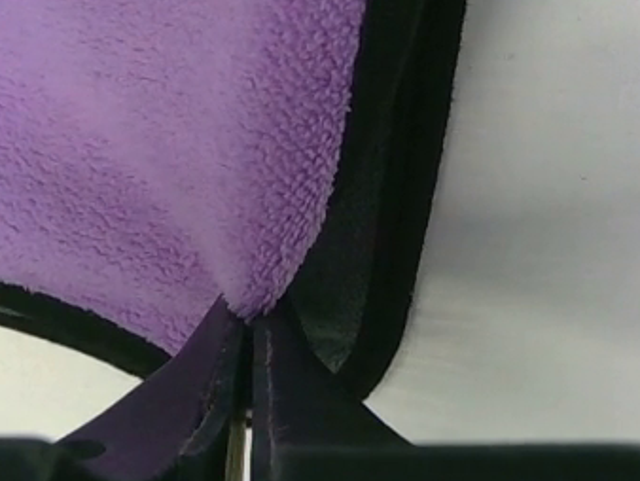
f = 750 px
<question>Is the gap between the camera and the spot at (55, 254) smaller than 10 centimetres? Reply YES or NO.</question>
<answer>NO.</answer>
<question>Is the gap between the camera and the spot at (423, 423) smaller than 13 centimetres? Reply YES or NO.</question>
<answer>NO.</answer>
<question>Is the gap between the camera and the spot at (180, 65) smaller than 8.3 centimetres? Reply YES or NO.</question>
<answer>NO.</answer>
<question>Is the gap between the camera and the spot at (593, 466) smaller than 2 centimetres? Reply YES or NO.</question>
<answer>NO.</answer>
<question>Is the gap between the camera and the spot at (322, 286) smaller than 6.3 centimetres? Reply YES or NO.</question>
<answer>NO.</answer>
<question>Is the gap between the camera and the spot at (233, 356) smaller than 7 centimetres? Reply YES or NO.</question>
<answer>NO.</answer>
